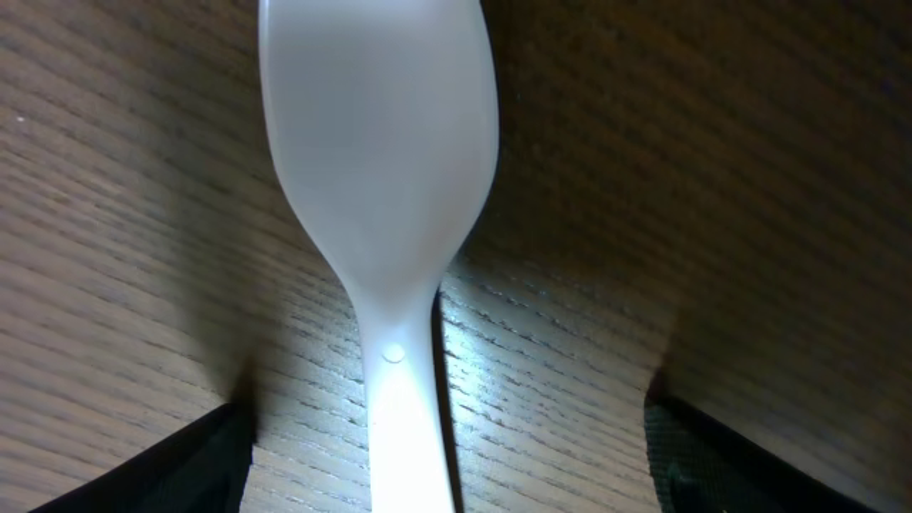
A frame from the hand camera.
### Is the target, the white spoon, left or right of where the fingers are?
Left.

### Please report the up or down distance, in the wrist camera image, between the gripper's pointing line and the white spoon. A rough figure will do.
Up by 7 cm.

